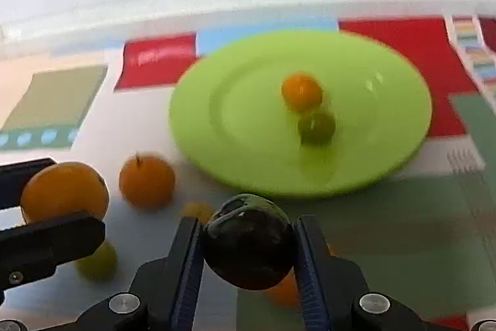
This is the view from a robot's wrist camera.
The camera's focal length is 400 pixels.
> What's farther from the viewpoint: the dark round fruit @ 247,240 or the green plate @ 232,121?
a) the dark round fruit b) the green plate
b
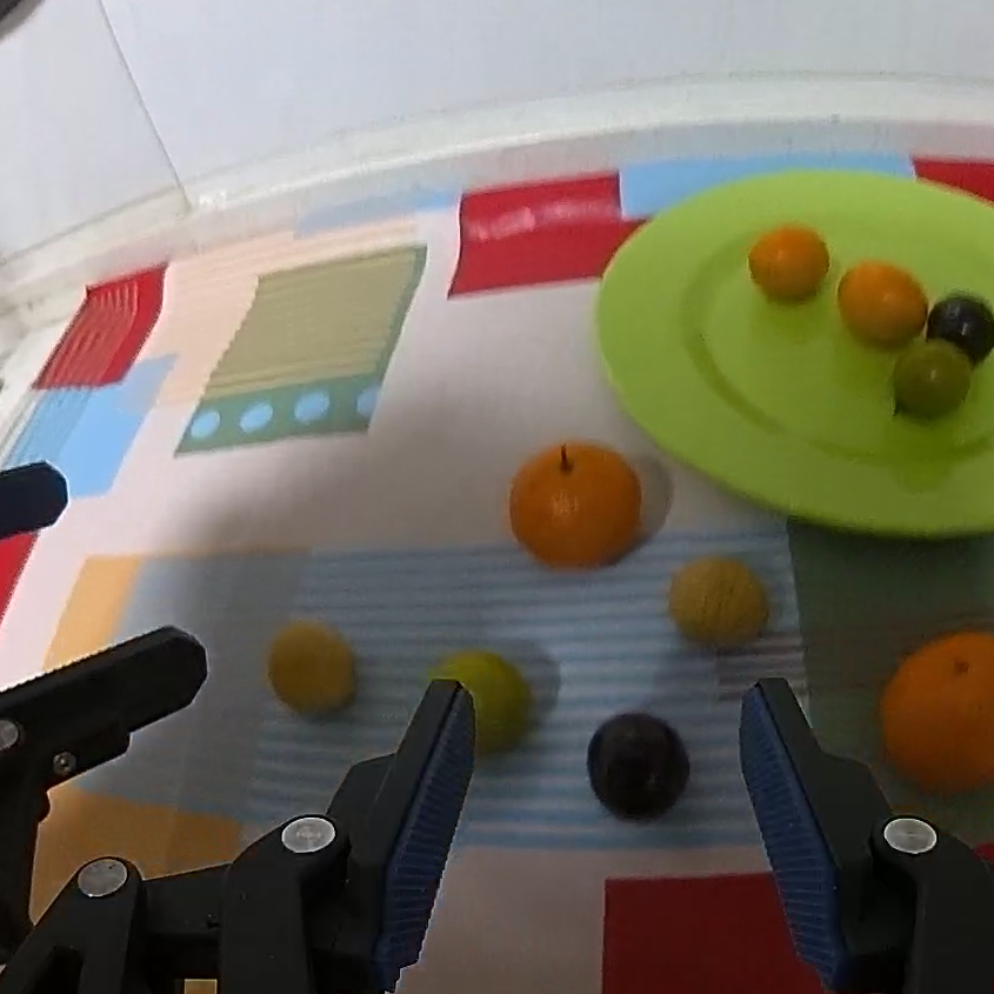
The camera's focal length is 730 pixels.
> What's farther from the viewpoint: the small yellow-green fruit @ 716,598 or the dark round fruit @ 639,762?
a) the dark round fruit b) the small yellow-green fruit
b
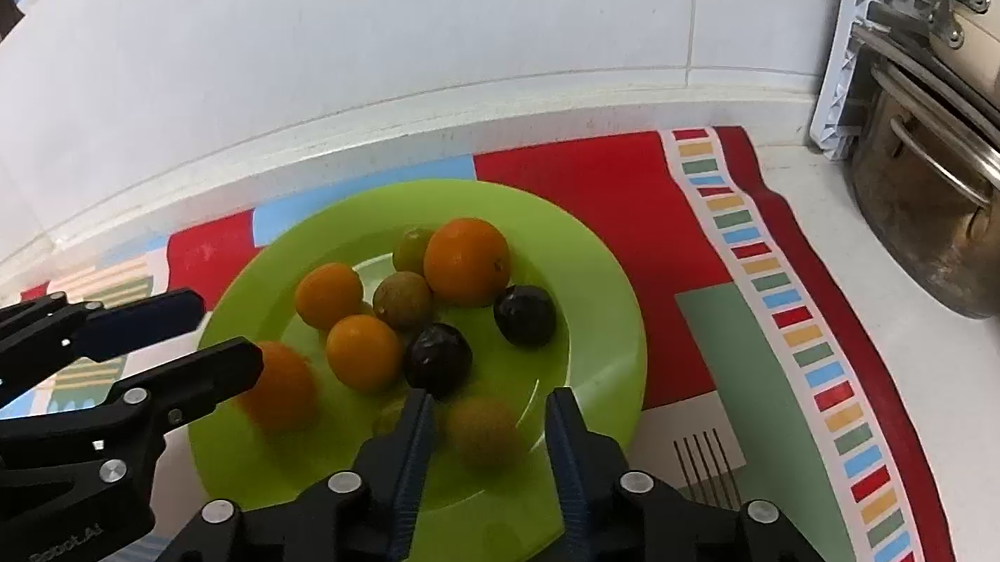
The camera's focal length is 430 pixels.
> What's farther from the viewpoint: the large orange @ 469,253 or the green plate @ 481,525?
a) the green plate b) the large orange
b
